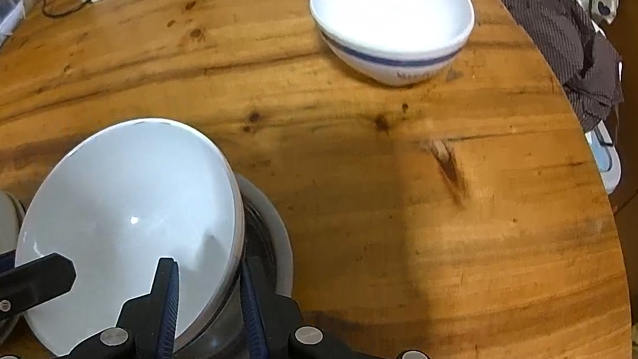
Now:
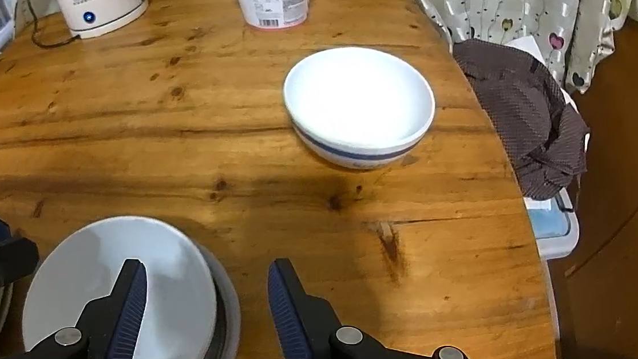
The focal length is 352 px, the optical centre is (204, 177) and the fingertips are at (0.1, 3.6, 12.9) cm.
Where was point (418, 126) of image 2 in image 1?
[460, 29]
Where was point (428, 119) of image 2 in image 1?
[469, 24]
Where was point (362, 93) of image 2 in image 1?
[394, 5]
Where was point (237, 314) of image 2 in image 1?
[288, 252]
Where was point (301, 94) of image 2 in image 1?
[332, 5]
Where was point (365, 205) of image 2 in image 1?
[413, 123]
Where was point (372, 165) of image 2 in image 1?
[417, 75]
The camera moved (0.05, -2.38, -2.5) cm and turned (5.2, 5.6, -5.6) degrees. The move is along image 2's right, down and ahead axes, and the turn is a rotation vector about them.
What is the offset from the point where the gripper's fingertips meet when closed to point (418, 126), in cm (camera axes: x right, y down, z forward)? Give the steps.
Match in image 1: (460, 29)
Lens distortion: too large to triangulate
Depth ≈ 20.5 cm
Right of the camera ≈ 14.5 cm
Down from the camera ≈ -3.4 cm
From the fingertips = (right, down, depth) - fingertips = (14.5, -3.4, 20.5) - (0.1, 3.6, 12.9) = (14.4, -7.0, 7.6) cm
Between the fingers? no
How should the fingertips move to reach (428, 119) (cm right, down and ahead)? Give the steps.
Match in image 1: (469, 24)
Lens distortion: too large to triangulate
Depth ≈ 19.5 cm
Right of the camera ≈ 14.7 cm
Down from the camera ≈ -3.7 cm
From the fingertips = (right, down, depth) - fingertips = (14.7, -3.7, 19.5) - (0.1, 3.6, 12.9) = (14.6, -7.3, 6.6) cm
Between the fingers? no
